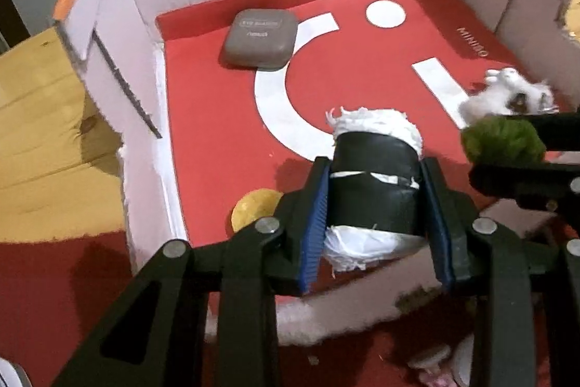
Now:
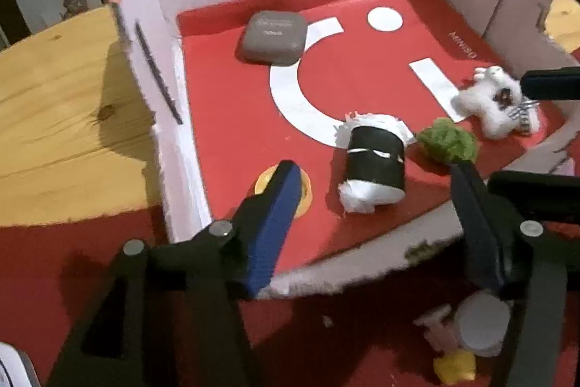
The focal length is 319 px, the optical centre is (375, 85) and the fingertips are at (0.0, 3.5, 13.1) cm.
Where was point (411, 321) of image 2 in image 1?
[406, 363]
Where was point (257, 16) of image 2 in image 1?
[241, 15]
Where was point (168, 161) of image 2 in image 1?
[135, 188]
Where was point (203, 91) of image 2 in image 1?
[183, 100]
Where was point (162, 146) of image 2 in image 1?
[128, 171]
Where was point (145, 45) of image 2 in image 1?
[109, 58]
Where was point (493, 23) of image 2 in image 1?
[506, 17]
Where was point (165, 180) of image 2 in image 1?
[129, 211]
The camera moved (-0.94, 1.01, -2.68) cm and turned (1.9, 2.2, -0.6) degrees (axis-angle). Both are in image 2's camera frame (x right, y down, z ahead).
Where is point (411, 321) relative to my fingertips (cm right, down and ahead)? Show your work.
In image 1: (406, 363)
Lens distortion: too large to triangulate
Estimated depth ≈ 12.9 cm
Right of the camera ≈ 1.9 cm
Down from the camera ≈ 12.0 cm
From the fingertips = (right, down, depth) - fingertips = (1.9, 12.0, 12.9) - (0.0, 3.5, 13.1) = (1.9, 8.5, -0.2) cm
Would the fingertips close on that exact spot? no
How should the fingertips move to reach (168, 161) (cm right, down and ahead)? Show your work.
In image 1: (135, 188)
Lens distortion: too large to triangulate
Estimated depth ≈ 12.9 cm
Right of the camera ≈ -10.1 cm
Down from the camera ≈ 3.7 cm
From the fingertips = (right, down, depth) - fingertips = (-10.1, 3.7, 12.9) - (0.0, 3.5, 13.1) = (-10.1, 0.2, -0.2) cm
Would the fingertips close on that exact spot? no
